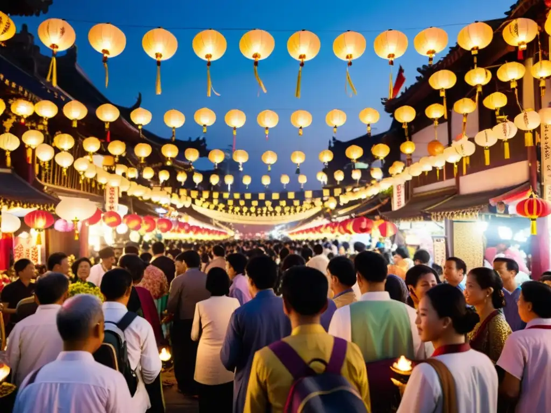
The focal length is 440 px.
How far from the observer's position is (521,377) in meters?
2.99

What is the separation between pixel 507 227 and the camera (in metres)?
11.8

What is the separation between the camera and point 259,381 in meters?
2.20

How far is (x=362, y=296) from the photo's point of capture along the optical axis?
3559mm

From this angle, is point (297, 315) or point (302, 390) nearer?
point (302, 390)

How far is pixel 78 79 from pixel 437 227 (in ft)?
56.8

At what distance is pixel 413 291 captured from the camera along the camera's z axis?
16.7ft

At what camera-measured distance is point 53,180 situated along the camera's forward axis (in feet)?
47.8

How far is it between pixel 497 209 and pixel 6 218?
36.5 ft

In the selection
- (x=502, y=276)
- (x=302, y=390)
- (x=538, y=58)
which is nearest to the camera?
(x=302, y=390)

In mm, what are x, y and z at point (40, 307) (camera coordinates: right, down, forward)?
(-1912, 824, 3586)

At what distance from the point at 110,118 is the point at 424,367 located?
9.70 metres

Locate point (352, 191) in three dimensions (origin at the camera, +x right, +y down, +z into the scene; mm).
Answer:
(3429, -681, 19609)

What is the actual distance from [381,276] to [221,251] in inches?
261

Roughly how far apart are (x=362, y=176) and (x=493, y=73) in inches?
946

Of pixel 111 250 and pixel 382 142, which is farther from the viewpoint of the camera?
pixel 382 142

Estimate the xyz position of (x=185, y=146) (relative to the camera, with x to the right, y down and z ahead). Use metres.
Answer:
(-6.55, -4.43, 32.28)

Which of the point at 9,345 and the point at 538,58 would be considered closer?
the point at 9,345

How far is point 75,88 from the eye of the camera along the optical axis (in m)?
21.0

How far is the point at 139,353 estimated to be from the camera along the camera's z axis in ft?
11.1

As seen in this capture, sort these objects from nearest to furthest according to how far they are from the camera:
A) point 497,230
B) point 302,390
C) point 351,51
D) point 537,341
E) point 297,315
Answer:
point 302,390 → point 297,315 → point 537,341 → point 351,51 → point 497,230

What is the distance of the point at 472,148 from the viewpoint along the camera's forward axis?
9.38 metres

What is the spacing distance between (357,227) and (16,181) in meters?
10.1
